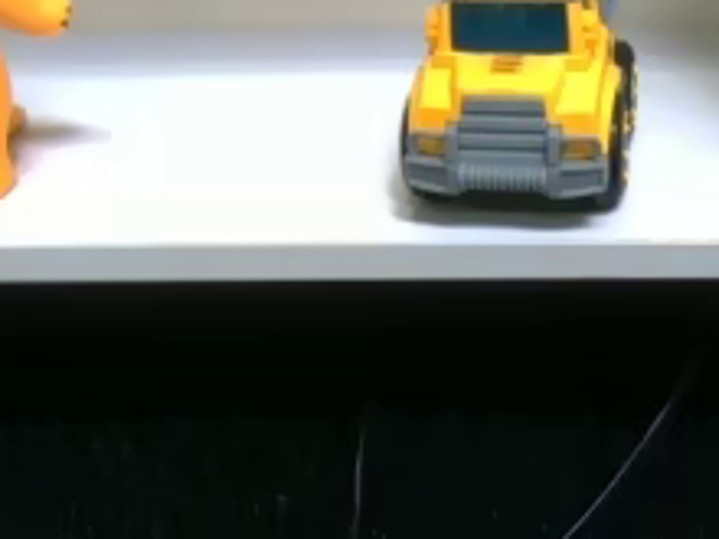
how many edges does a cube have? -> 12 edges
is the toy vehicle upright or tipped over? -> It's upright, standing on its wheels.
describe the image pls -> A yellow and grey toy truck faces the camera on a white ledge, with part of an orange object at the left edge and a dark surface with pale streaks below.
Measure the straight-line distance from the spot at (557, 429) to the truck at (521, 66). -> 13.9 centimetres
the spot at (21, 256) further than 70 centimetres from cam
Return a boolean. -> false
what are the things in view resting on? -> a white shelf or ledge
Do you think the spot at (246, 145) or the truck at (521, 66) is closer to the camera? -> the truck at (521, 66)
